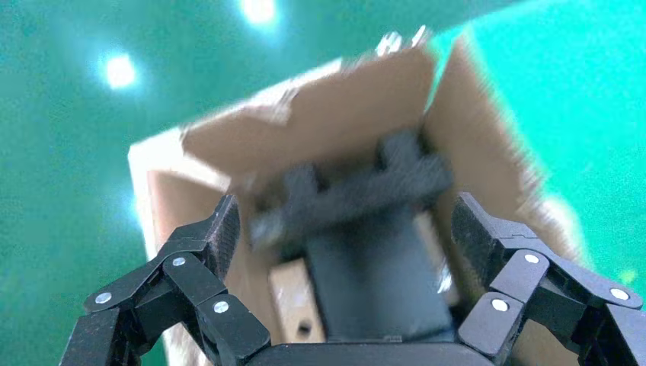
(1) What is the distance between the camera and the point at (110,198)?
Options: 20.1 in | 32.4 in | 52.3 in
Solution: 20.1 in
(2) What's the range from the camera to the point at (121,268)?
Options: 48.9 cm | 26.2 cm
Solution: 48.9 cm
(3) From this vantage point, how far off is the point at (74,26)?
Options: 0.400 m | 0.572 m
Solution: 0.572 m
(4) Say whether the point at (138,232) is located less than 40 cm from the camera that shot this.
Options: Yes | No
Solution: No
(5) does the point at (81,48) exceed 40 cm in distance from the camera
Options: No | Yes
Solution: Yes
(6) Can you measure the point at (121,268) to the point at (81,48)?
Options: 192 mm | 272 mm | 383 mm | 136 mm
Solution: 383 mm
